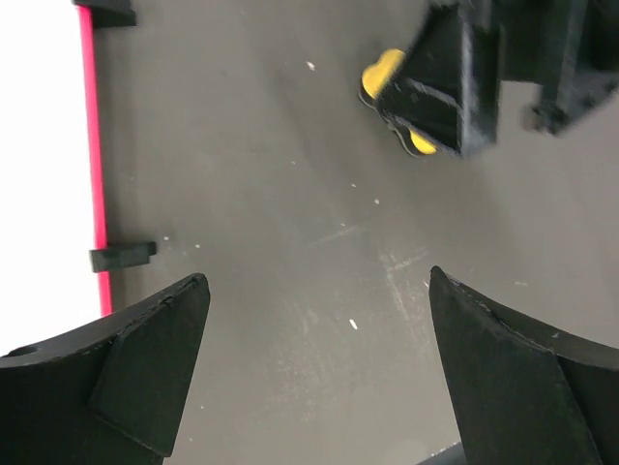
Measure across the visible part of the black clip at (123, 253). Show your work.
Physical span ~ 1.5 cm
Edge pixels: (122, 243), (125, 267)
Span in the image = sqrt((125 - 122)**2 + (267 - 243)**2) = 24 px
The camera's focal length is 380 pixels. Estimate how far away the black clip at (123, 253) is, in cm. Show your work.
Depth = focal length * physical span / span in the image = 380 * 1.5 / 24 = 23.8 cm
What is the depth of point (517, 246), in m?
0.291
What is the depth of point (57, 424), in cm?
6.5
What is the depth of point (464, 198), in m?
0.285
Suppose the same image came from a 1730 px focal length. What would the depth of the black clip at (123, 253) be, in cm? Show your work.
Depth = focal length * physical span / span in the image = 1730 * 1.5 / 24 = 108.1 cm
